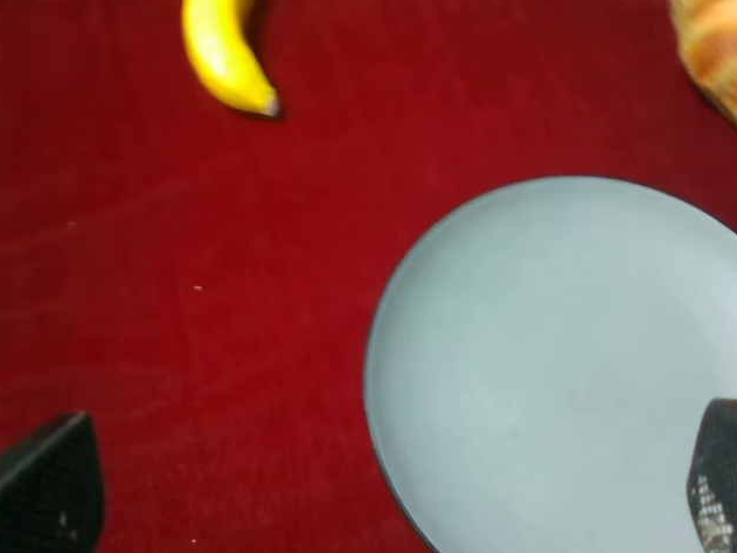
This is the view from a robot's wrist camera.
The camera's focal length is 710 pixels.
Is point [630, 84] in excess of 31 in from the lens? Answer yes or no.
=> no
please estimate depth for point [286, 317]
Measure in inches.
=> 14.8 in
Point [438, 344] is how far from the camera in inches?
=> 14.2 in
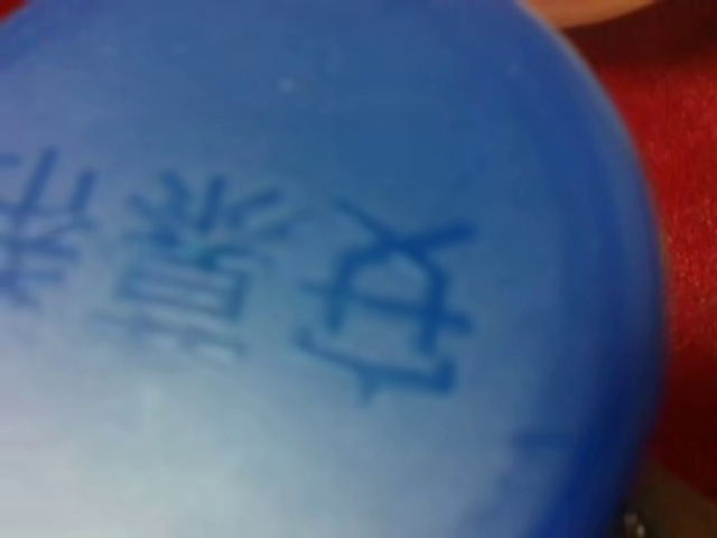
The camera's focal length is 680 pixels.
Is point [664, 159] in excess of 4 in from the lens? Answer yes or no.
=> yes
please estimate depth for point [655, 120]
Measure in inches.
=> 8.8 in
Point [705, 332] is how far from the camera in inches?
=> 7.8 in
